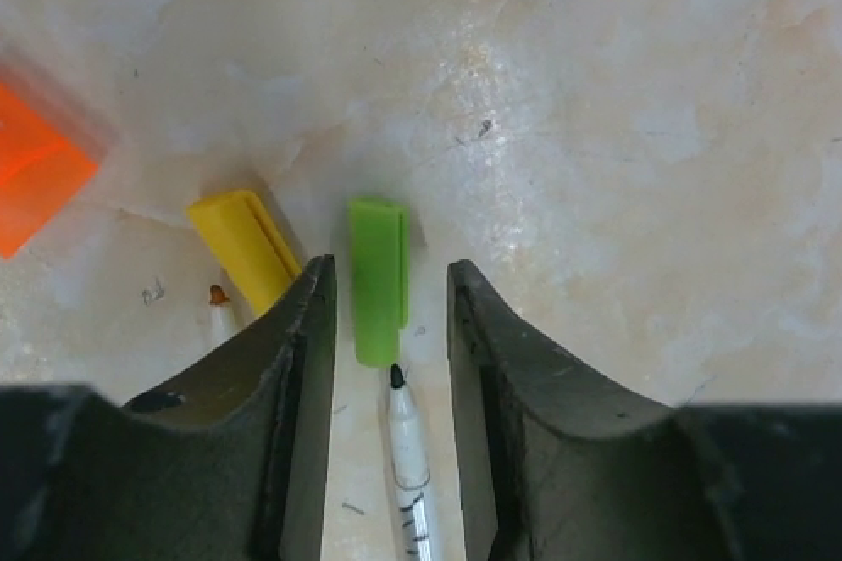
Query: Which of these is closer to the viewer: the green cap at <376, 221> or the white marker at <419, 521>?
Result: the green cap
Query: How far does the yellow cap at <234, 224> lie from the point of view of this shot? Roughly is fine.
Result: approximately 14 centimetres
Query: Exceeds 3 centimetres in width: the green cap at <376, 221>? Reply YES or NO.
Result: NO
